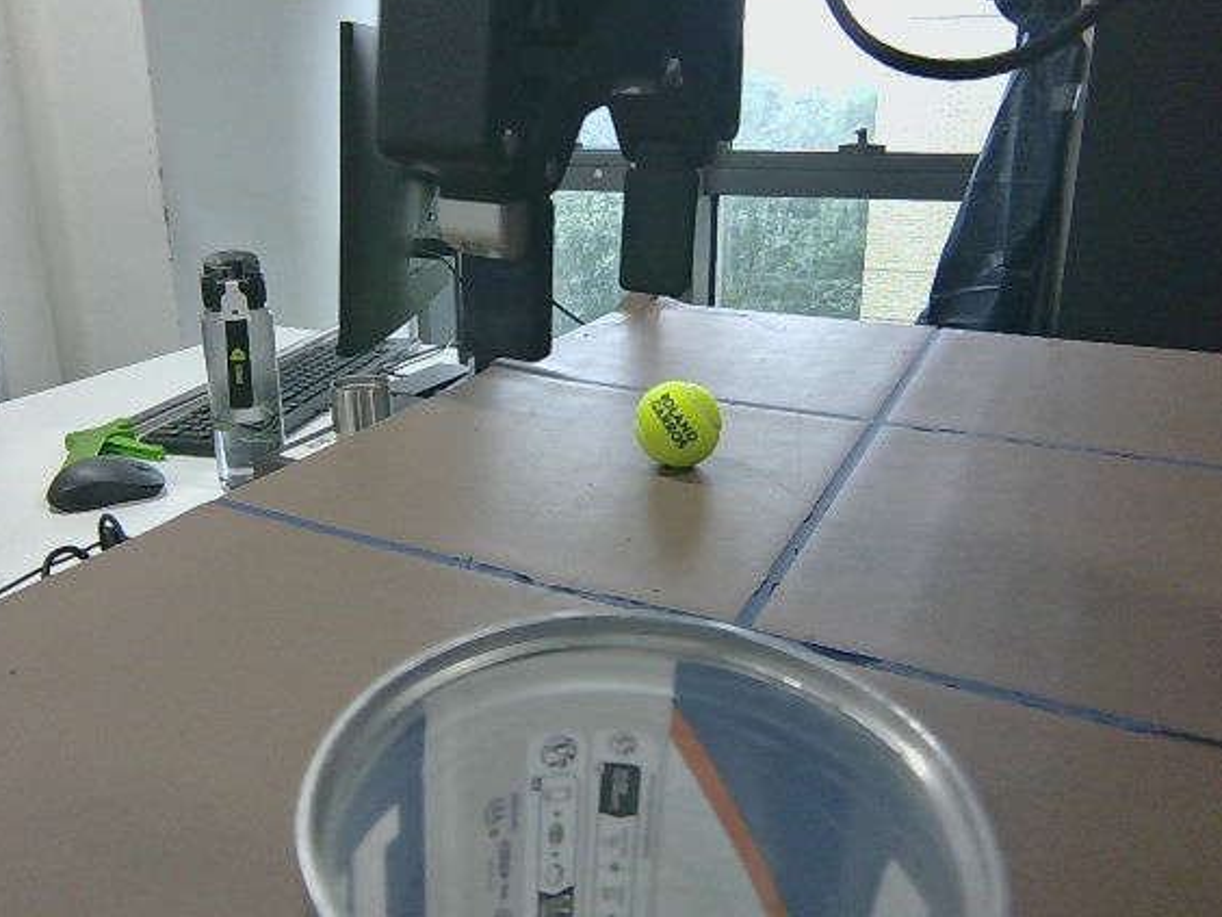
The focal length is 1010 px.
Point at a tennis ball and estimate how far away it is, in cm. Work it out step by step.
Pixel: (677, 417)
Edge pixels: (678, 380), (678, 467)
Span in the image = 467 - 380 = 87 px
Physical span ≈ 6.8 cm
Distance = focal length * physical span / span in the image = 1010 * 6.8 / 87 = 78.9 cm
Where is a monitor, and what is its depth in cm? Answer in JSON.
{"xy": [386, 287], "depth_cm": 107.6}
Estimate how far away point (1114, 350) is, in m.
1.124
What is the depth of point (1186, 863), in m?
0.382
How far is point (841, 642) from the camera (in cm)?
54.0
